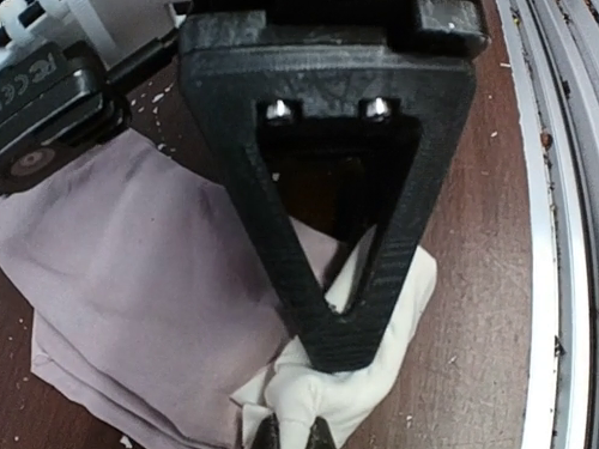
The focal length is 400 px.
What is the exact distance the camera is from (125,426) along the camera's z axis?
115mm

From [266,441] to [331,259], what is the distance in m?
0.068

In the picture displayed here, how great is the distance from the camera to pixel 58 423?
11.7 cm

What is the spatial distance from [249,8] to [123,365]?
4.66 inches

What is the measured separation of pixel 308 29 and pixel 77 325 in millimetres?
131

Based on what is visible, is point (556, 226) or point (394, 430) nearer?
point (394, 430)

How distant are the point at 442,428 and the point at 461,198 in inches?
3.38

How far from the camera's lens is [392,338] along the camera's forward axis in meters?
0.109

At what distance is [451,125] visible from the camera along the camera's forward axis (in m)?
0.082

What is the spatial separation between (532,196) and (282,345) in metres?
0.122

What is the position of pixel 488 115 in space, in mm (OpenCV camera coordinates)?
(89, -51, 171)

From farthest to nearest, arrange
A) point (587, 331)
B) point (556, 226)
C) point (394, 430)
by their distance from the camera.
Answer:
point (556, 226) → point (587, 331) → point (394, 430)

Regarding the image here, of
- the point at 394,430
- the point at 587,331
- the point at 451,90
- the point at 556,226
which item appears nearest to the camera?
the point at 451,90

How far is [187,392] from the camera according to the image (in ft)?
0.387

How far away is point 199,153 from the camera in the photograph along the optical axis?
0.176m

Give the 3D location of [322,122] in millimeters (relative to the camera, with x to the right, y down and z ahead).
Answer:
(5, -21, 83)

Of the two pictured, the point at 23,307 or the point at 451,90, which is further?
the point at 23,307

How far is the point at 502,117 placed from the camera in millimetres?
169

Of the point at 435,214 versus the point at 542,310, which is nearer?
the point at 542,310

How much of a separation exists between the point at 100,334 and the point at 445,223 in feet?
0.442

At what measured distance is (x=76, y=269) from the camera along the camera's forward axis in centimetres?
14.8

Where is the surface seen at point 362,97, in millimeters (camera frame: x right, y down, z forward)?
(13, -26, 78)

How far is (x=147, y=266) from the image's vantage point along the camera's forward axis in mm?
145
